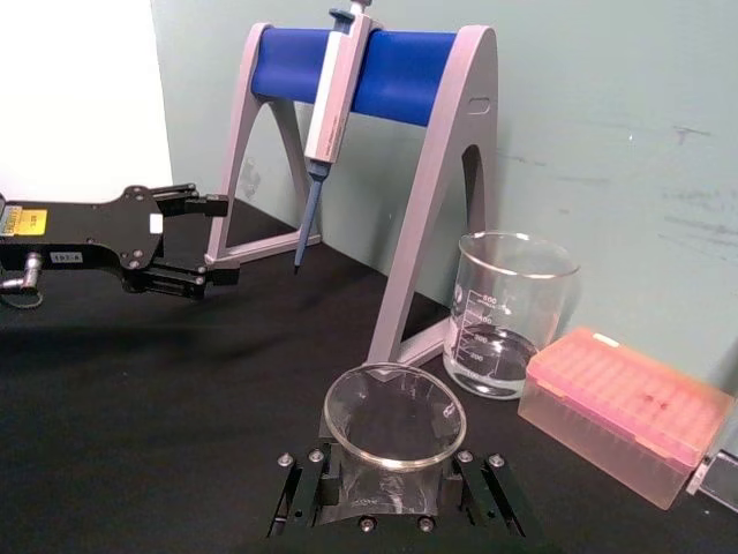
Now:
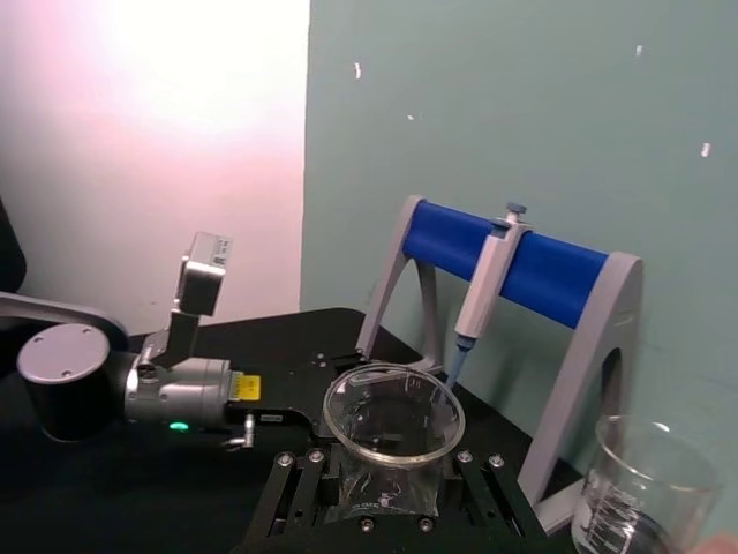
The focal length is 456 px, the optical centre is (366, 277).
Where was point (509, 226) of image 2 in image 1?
[352, 18]
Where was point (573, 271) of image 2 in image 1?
[424, 62]
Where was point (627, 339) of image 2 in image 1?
[486, 138]
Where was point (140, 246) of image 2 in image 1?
out of view
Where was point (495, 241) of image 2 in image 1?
[338, 38]
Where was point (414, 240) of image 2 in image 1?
[264, 75]
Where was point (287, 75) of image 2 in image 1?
out of view
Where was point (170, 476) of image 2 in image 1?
out of view
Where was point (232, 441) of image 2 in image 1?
[6, 284]
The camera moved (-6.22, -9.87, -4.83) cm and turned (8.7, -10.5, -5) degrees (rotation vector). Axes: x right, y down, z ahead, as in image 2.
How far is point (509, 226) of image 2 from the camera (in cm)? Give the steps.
Match in image 1: (352, 18)
Lens distortion: small
Corrected for the turn = (352, 18) rotated by (-8.7, 10.5, 5) degrees = (453, 103)
Parallax in y = 103 - 226 = -123 px
Pixels from centre = 103 - 277 = -174 px
Depth = (focal length * move down - pixels from centre * move ahead) / parallax = (456 * (-9.87) - (-174) * (-4.83)) / (-123) = (-4500.72 - 840.42) / (-123) = -5341.14 / (-123) = 43.4 cm
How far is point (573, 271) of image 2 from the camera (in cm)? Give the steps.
Match in image 1: (424, 62)
Lens distortion: small
Corrected for the turn = (424, 62) rotated by (-8.7, 10.5, 5) degrees = (522, 144)
Parallax in y = 144 - 271 = -127 px
Pixels from centre = 144 - 277 = -133 px
Depth = (focal length * move down - pixels from centre * move ahead) / parallax = (456 * (-9.87) - (-133) * (-4.83)) / (-127) = (-4500.72 - 642.39) / (-127) = -5143.11 / (-127) = 40.5 cm
